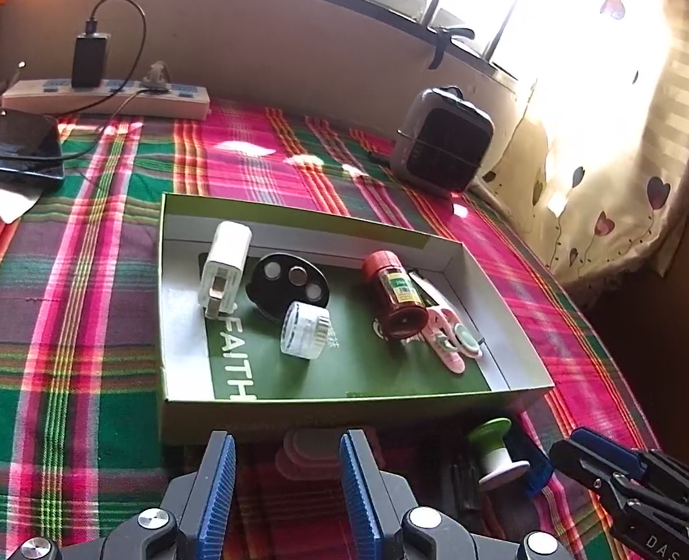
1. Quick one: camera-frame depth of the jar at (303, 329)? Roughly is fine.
0.19 metres
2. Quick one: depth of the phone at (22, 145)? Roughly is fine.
0.23 metres
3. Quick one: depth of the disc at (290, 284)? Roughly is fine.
0.22 metres
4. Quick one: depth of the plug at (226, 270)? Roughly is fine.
0.19 metres
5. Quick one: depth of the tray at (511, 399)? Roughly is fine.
0.22 metres
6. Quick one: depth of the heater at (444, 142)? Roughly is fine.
0.48 metres
